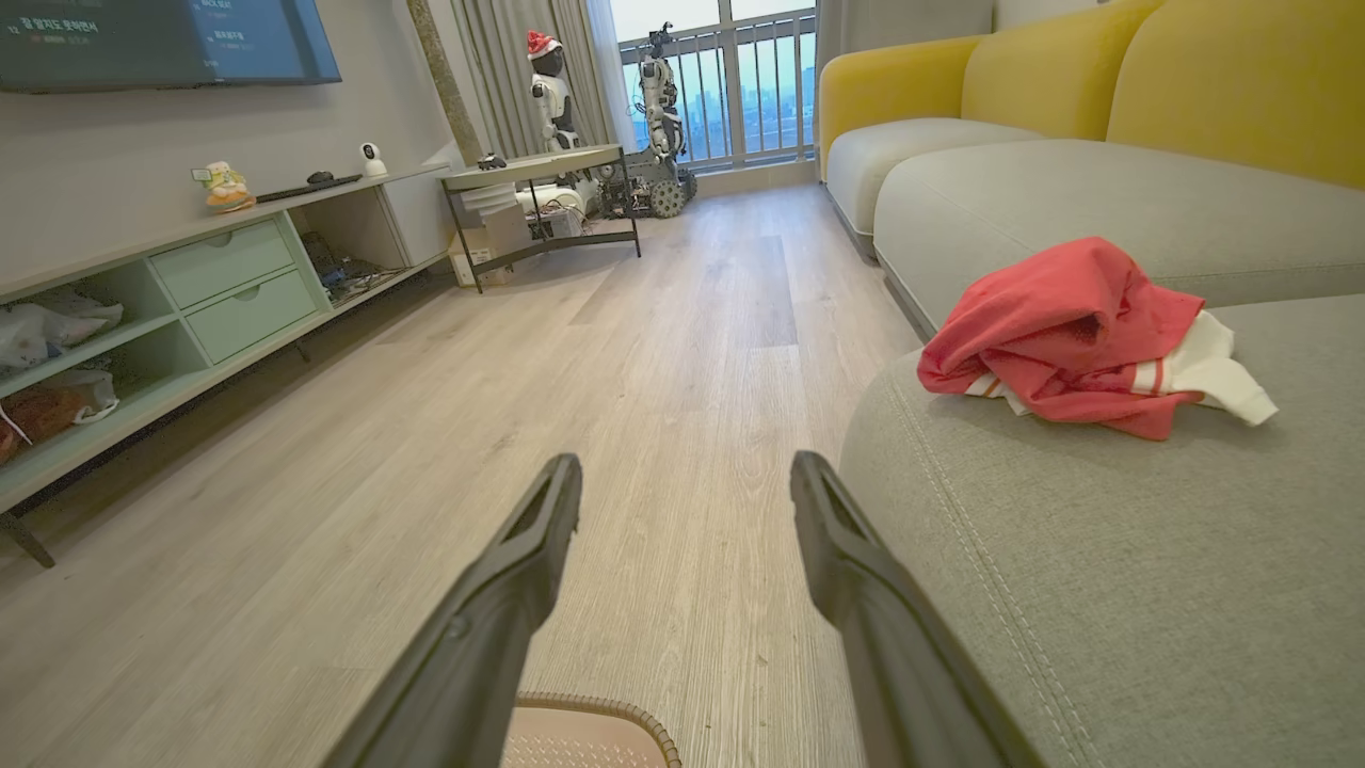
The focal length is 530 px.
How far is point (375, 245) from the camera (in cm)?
211.4
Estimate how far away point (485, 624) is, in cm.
8.1
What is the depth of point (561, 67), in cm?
300.4
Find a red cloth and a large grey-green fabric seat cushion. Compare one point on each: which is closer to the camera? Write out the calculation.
Red cloth: at (1063, 318), depth ≈ 30.9 cm
Large grey-green fabric seat cushion: at (1135, 566), depth ≈ 25.4 cm
Depths: 25.4 < 30.9
Answer: large grey-green fabric seat cushion
